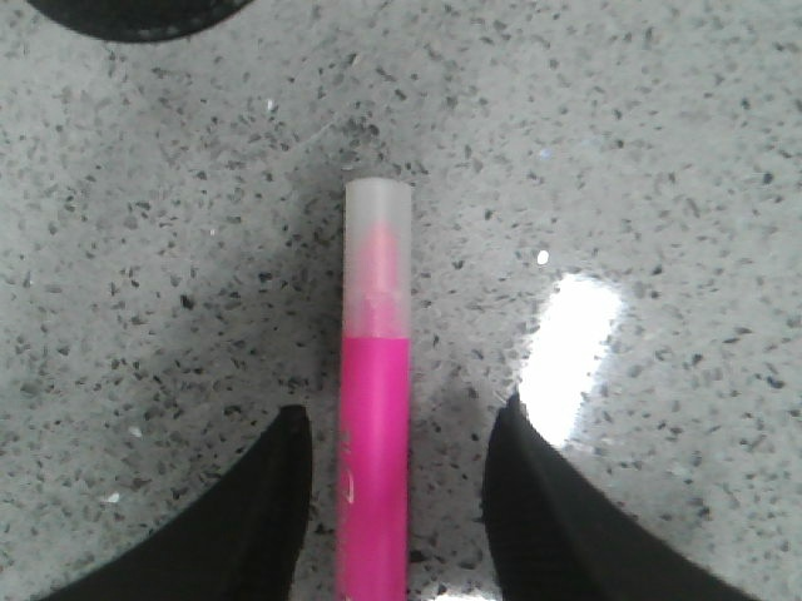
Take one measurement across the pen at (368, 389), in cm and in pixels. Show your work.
Actual size ≈ 1.5 cm
Opposite edges: (342, 389), (409, 390)
Apparent size = sqrt((409 - 342)^2 + (390 - 389)^2) = 67 px
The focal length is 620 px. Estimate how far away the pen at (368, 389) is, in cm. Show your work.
Distance from the camera = focal length * actual size / apparent size = 620 * 1.5 / 67 = 13.9 cm
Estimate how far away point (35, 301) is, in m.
0.15
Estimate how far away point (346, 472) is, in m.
0.13
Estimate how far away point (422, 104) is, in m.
0.15
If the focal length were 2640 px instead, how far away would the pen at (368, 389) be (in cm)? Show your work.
Distance from the camera = focal length * actual size / apparent size = 2640 * 1.5 / 67 = 59.1 cm
